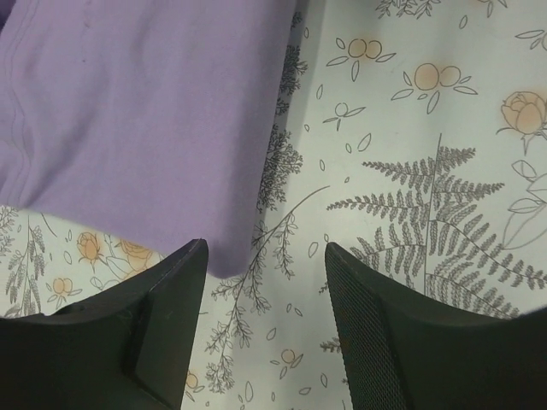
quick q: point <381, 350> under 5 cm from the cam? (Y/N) N
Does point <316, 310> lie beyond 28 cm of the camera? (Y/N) N
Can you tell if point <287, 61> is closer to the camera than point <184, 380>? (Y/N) N
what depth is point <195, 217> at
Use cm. ~17.1 cm
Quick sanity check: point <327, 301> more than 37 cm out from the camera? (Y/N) N
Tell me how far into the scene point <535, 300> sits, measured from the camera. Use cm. ~14.3 cm
